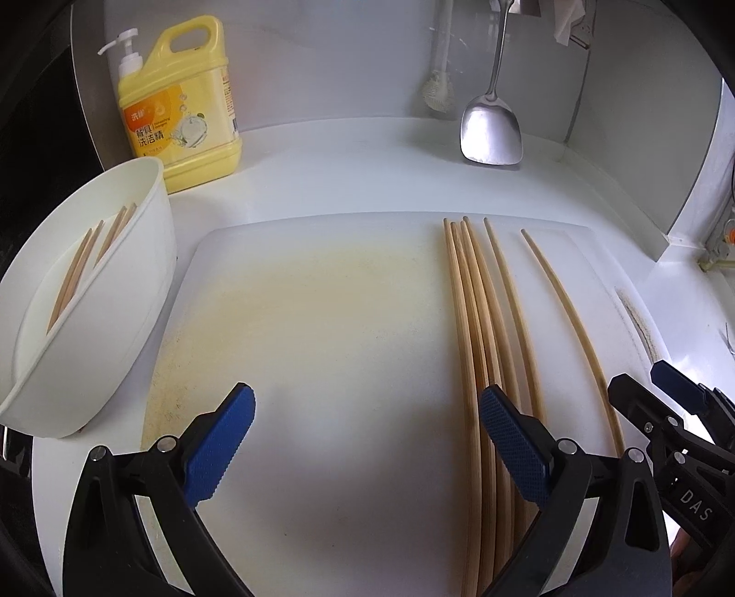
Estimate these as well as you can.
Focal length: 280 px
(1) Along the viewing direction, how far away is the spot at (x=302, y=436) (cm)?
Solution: Approximately 11.7 centimeters.
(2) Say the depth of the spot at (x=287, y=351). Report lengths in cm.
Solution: Approximately 14.3 centimeters.
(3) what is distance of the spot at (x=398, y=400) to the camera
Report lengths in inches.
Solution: Approximately 5.0 inches.
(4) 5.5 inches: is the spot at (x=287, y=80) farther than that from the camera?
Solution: Yes.
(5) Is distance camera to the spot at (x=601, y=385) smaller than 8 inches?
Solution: Yes.
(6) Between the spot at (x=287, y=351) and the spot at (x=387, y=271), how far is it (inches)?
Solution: Approximately 3.1 inches.
